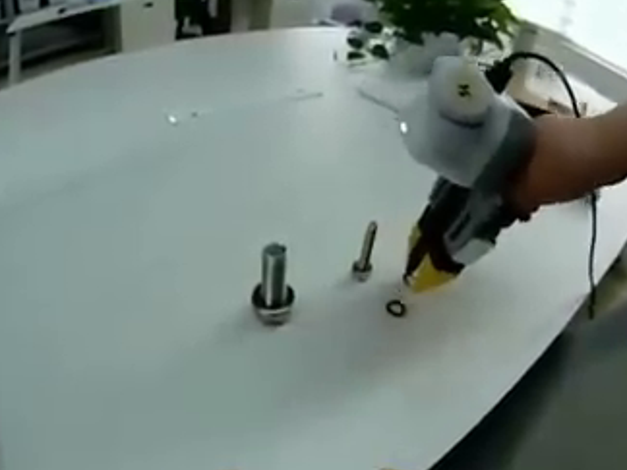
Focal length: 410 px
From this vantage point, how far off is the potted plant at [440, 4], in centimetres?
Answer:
Its depth is about 86.8 cm.
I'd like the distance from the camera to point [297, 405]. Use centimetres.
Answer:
That's 27.2 cm.
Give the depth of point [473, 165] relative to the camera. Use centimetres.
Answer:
24.1 cm, roughly.
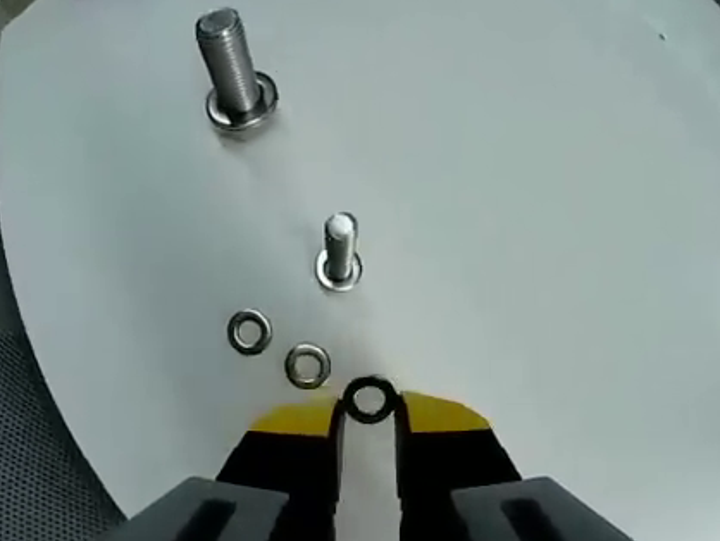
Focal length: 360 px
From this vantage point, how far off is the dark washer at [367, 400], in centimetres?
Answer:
Its depth is about 14.2 cm.
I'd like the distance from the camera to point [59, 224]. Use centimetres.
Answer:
That's 15.2 cm.
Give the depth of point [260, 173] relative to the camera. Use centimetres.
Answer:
16.5 cm, roughly.
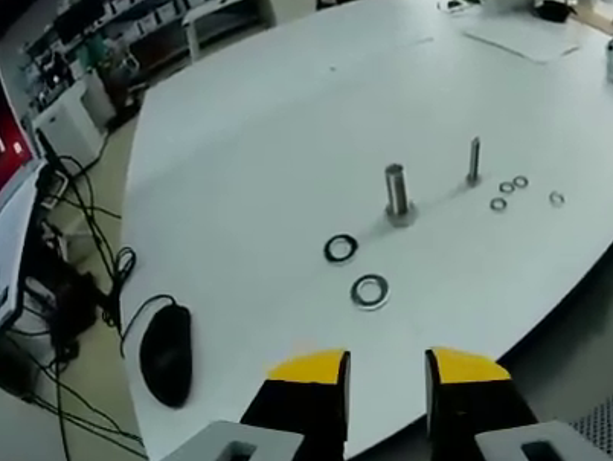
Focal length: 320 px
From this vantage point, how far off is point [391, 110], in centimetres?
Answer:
Its depth is about 45.7 cm.
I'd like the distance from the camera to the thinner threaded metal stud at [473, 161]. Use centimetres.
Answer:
That's 30.3 cm.
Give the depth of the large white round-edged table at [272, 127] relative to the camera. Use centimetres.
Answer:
52.5 cm, roughly.
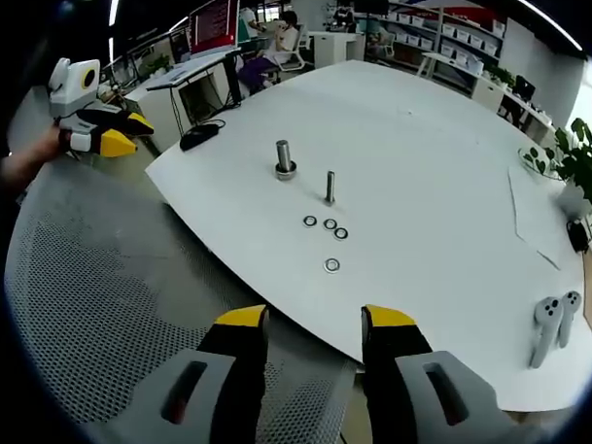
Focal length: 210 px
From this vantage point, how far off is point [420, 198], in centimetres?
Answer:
Its depth is about 29.2 cm.
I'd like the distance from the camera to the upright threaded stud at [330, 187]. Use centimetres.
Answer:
That's 27.5 cm.
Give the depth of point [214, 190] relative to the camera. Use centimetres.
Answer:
34.7 cm, roughly.
